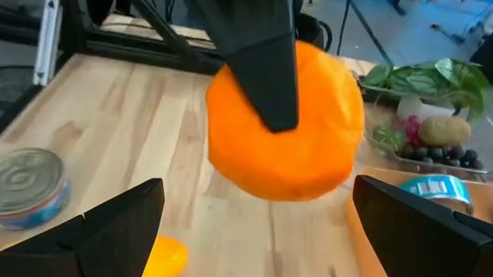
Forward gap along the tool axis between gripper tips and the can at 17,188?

Close to 16.2 centimetres.

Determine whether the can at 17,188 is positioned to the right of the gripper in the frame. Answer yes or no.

No.

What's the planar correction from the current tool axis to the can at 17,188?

Shift 24.0 centimetres to the left and 9.1 centimetres down.

